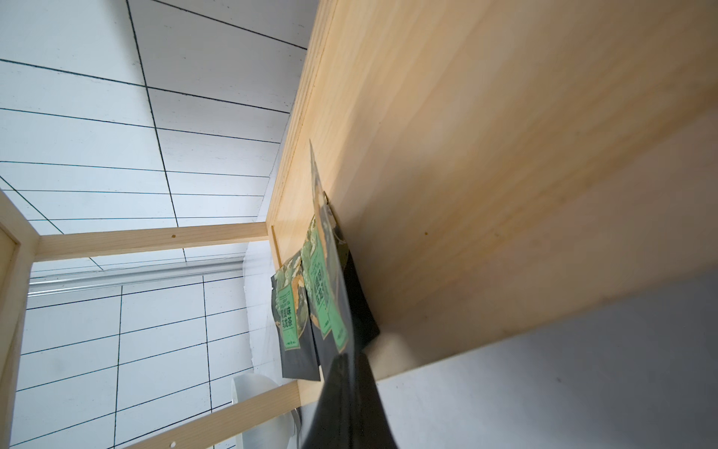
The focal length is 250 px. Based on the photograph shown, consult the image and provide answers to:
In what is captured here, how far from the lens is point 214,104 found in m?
0.279

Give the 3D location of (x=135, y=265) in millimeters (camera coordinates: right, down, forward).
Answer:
(-518, 92, 606)

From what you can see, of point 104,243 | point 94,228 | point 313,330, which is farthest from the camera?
point 94,228

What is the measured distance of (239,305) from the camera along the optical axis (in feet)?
2.311

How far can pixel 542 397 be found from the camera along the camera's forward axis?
0.080 metres

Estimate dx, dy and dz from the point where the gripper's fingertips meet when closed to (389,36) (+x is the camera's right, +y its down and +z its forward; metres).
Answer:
(0.016, -0.122, 0.008)

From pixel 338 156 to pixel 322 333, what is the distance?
0.362ft

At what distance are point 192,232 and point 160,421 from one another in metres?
0.554

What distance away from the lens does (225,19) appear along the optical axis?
21.3cm

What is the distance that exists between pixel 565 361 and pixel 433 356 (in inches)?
2.11

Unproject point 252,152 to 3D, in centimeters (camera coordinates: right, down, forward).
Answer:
(-13.8, -9.6, 35.9)

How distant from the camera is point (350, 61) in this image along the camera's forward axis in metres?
0.133

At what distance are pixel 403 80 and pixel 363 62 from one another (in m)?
0.035

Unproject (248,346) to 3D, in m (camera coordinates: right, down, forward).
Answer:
(-0.272, 0.305, 0.674)

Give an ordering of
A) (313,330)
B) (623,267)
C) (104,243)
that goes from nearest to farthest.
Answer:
(623,267) → (313,330) → (104,243)

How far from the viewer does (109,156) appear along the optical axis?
0.304 metres

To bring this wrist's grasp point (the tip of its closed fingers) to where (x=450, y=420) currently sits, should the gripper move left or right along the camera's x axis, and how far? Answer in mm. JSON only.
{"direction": "right", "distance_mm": 44}

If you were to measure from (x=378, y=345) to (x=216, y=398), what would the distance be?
64.6 cm

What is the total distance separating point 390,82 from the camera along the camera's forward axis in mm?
106

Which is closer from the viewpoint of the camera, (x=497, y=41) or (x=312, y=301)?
(x=497, y=41)

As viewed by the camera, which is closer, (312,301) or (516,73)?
(516,73)

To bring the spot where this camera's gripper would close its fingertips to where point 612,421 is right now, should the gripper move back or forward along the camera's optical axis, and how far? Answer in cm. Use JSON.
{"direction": "back", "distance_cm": 2.9}

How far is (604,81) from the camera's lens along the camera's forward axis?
0.053m

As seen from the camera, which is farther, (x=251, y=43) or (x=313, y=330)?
(x=251, y=43)

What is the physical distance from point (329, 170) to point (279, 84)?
0.166 meters

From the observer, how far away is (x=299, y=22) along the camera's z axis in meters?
0.229

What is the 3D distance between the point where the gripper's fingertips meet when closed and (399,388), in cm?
6.4
